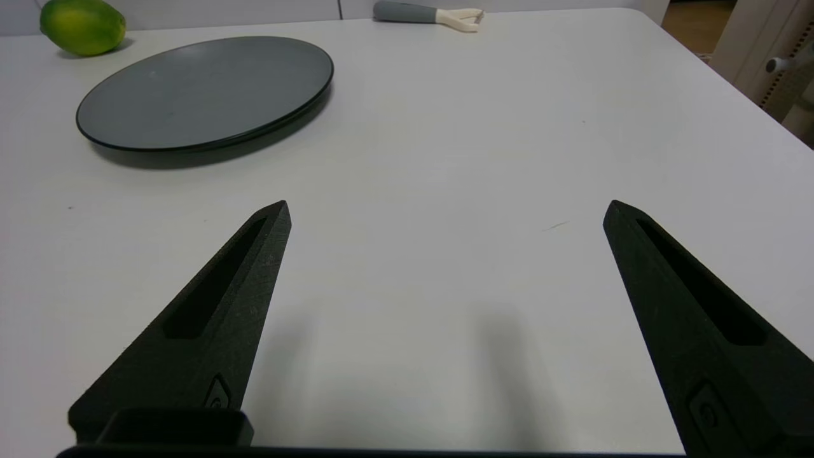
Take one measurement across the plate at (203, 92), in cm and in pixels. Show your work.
Actual size ≈ 21.5 cm
Edges: (76, 117), (332, 74)
Apparent size = √((332 - 76)² + (117 - 74)²) = 260 px
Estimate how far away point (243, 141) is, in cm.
32.0
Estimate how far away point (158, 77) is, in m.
0.414
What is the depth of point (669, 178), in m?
0.283
